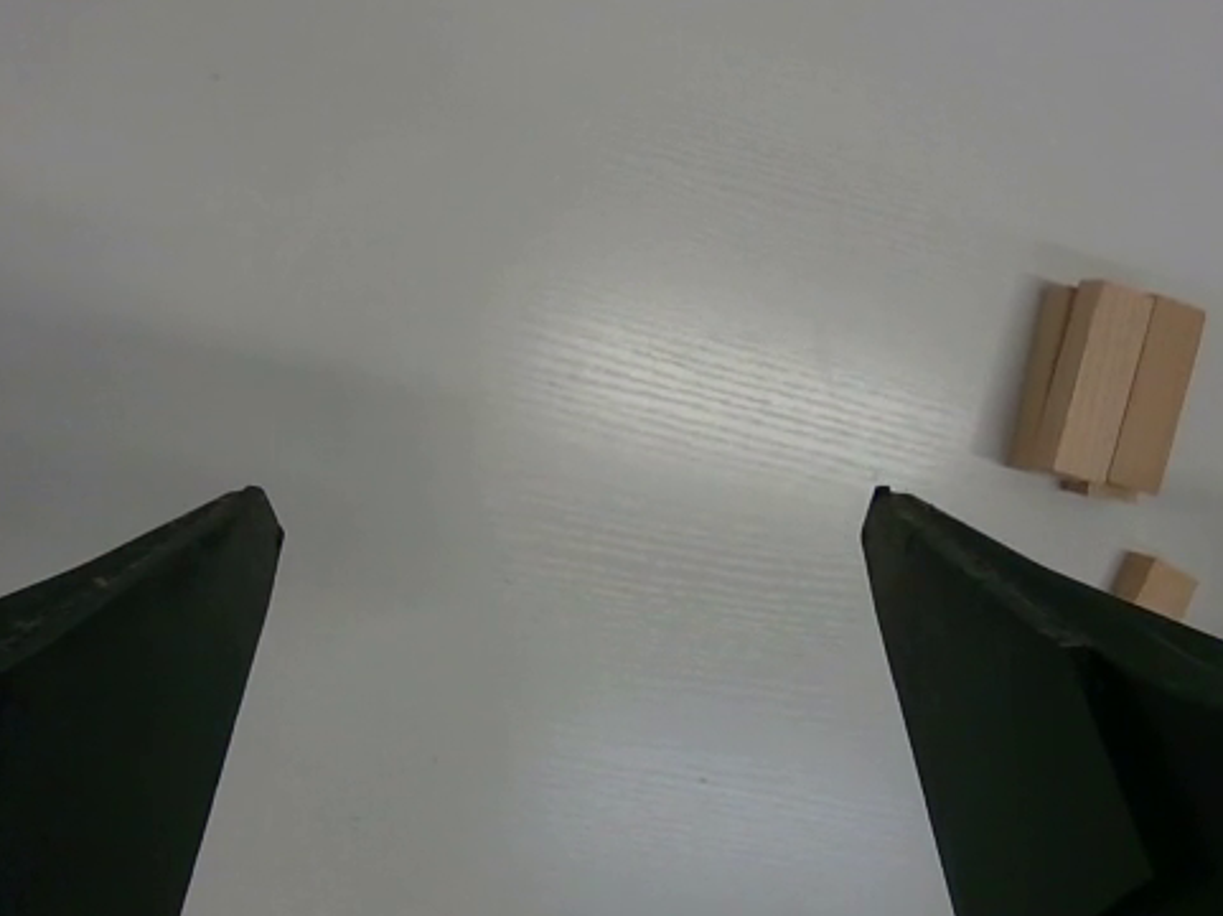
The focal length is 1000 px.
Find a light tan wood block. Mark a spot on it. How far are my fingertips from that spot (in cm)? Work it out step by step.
Where the fingertips would meet: pixel (564, 515), depth: about 14.9 cm
Light tan wood block: pixel (1155, 403), depth: about 38.1 cm
Forward = object depth - fingertip depth = 38.1 - 14.9 = 23.2 cm
Right of the fingertips: about 21.7 cm
Down from the fingertips: about -1.4 cm
Straight-line distance = sqrt(forward^2 + right^2 + down^2) = sqrt(23.2^2 + 21.7^2 + (-1.4)^2) = 31.8 cm
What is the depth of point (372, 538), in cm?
34.3
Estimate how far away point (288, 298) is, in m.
0.33
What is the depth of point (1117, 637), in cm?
8.7
